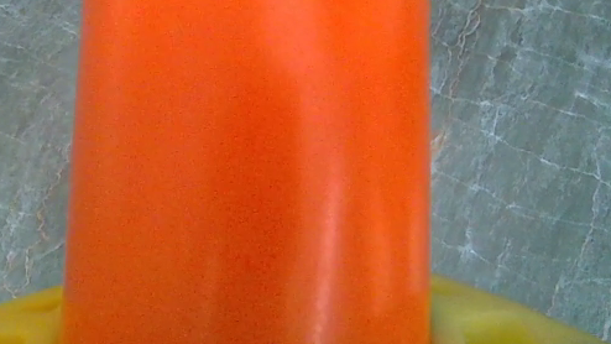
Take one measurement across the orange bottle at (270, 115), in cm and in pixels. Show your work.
Real size: about 4.7 cm
Edge pixels: (77, 115), (428, 115)
Apparent size = 428 - 77 = 351 px
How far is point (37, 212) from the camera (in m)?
0.148
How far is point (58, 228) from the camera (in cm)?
14.9
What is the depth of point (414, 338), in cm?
6.0
